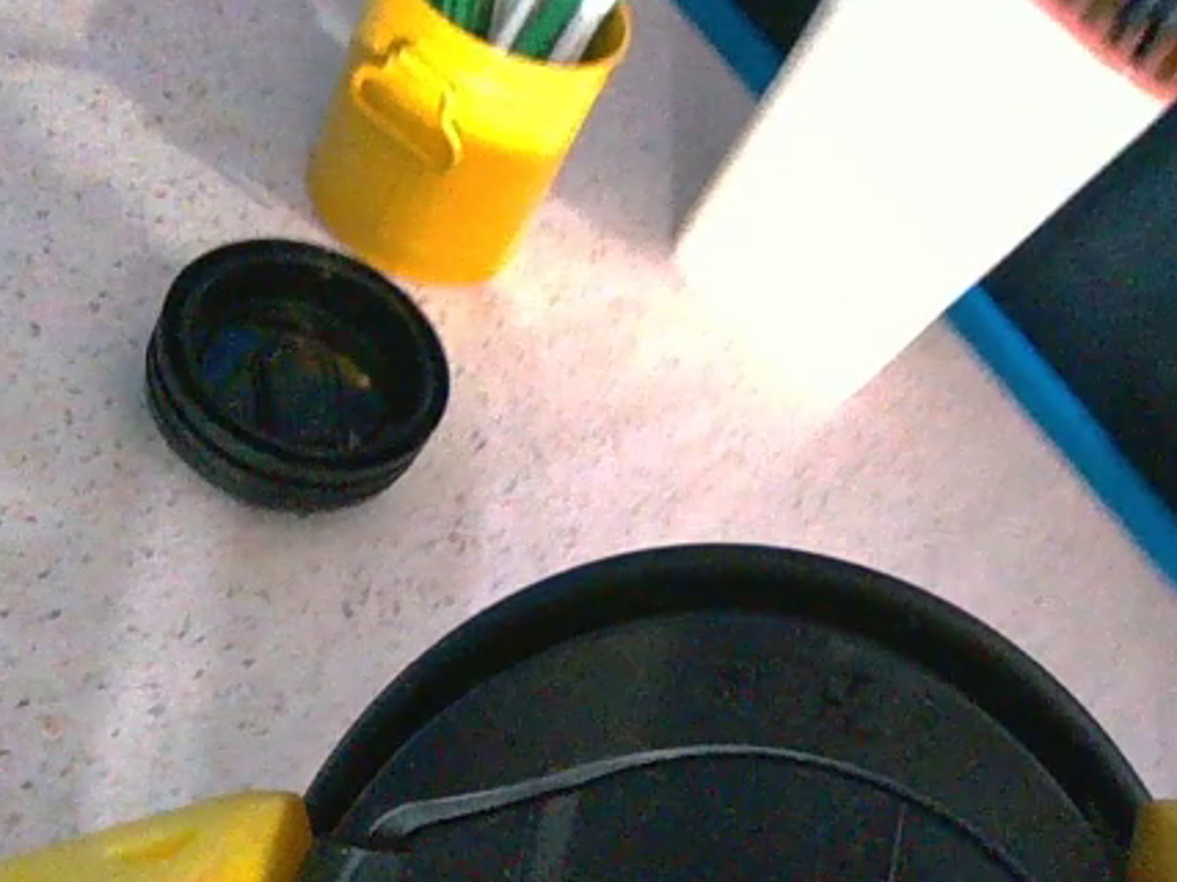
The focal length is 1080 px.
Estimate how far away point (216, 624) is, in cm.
31.9
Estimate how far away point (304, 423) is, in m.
0.341
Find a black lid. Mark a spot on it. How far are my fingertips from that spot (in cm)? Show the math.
Where the fingertips would meet: at (717, 855), depth ≈ 9.3 cm
Black lid: at (296, 367), depth ≈ 35.1 cm
Forward = object depth − fingertip depth = 35.1 − 9.3 = 25.8 cm
Right of the fingertips ≈ -13.4 cm
Down from the fingertips ≈ -6.5 cm
Distance = √(forward² + right² + down²) = √(25.8² + (-13.4)² + (-6.5)²) = 29.8 cm
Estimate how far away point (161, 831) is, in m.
0.082
